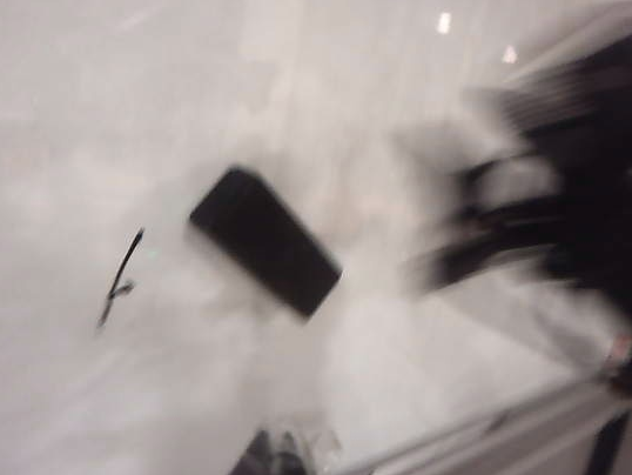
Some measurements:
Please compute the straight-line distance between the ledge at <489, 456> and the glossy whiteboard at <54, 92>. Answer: 26 inches
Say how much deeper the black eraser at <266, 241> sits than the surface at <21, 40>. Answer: 5 inches
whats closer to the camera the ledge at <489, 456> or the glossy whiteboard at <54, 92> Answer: the glossy whiteboard
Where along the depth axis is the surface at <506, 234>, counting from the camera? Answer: 10 inches
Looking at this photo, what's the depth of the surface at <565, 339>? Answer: 32 inches
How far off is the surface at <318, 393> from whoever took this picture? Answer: 19 inches
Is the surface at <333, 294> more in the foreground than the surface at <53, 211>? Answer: nope
